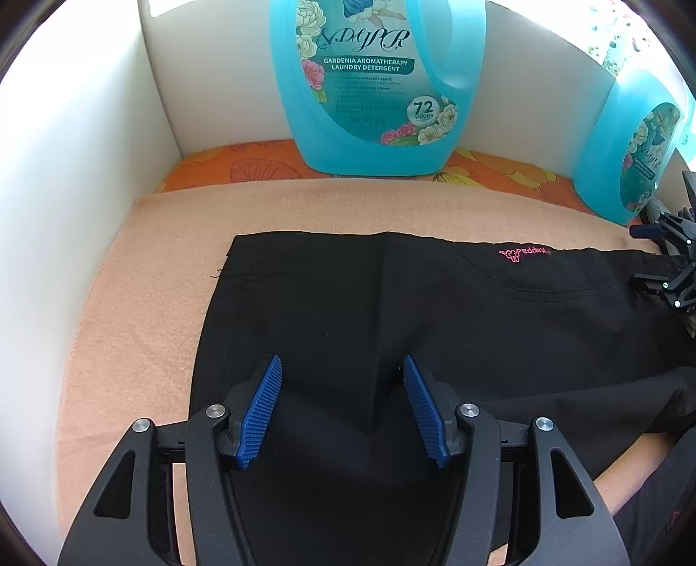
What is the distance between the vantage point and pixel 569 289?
14.3 cm

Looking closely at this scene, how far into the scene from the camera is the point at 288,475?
0.309ft

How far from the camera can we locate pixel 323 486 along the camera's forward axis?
92 millimetres

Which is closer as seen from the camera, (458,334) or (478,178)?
(458,334)

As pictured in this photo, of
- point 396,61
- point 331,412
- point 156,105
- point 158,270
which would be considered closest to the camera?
point 331,412

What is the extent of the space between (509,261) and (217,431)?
0.19 meters

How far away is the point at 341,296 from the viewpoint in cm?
14.5

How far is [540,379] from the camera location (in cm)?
11.5

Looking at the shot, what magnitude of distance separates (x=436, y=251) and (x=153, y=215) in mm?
241

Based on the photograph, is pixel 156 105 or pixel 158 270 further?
pixel 156 105

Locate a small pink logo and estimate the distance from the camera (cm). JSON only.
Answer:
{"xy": [516, 253], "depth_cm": 16.3}

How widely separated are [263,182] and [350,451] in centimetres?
20.7

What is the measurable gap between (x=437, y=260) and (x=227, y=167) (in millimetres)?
223

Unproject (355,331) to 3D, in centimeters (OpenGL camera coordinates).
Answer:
(0.6, -2.2, -13.2)

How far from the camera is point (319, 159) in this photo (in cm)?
21.2

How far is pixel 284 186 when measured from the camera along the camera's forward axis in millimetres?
203

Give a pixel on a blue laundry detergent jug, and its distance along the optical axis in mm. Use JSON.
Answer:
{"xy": [374, 87], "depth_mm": 150}

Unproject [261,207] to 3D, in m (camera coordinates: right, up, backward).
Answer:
(-0.062, 0.061, -0.191)

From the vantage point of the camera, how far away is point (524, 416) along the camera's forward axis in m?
0.10

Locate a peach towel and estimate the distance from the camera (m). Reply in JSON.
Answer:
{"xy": [144, 305], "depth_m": 0.145}

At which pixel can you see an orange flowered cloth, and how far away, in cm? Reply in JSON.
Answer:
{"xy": [244, 166], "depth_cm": 23.6}
